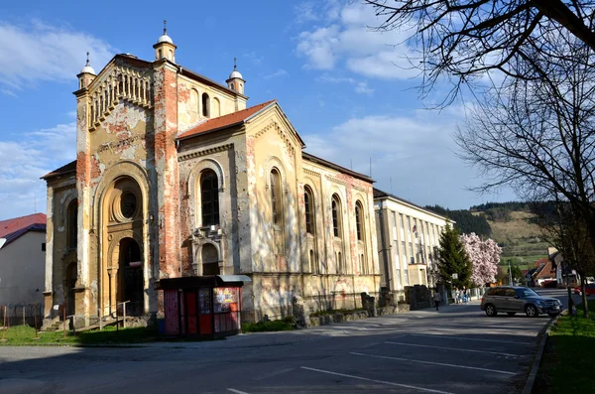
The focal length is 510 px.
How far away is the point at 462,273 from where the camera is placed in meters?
53.9

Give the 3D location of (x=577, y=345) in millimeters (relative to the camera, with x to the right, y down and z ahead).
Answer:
(7177, 3811, 13008)

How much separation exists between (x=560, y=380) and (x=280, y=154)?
73.2 feet

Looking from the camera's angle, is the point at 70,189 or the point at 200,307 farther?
the point at 70,189

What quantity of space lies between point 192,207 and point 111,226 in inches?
243

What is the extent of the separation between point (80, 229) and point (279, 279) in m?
13.0

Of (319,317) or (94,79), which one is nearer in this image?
(319,317)

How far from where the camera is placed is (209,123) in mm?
29750

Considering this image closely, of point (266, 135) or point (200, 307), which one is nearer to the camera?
point (200, 307)

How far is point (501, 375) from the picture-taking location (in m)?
9.80

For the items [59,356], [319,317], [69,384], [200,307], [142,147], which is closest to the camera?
[69,384]

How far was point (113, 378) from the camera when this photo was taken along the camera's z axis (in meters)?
11.7

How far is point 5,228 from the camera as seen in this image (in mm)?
48219

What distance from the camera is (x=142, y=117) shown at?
29688 millimetres

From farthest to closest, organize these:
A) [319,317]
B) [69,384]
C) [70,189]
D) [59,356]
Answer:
[70,189] > [319,317] > [59,356] > [69,384]

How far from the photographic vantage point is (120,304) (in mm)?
27156

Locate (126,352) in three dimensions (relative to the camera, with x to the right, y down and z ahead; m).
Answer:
(-6.01, 5.47, 17.84)

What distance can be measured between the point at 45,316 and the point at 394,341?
26.0 m

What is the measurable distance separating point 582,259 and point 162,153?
73.2ft

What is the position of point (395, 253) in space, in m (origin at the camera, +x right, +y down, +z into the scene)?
(9.70, 5.61, 50.41)

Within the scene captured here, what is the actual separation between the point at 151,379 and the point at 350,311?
20278 millimetres

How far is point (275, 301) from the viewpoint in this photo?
26453 mm

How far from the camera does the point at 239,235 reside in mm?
25922
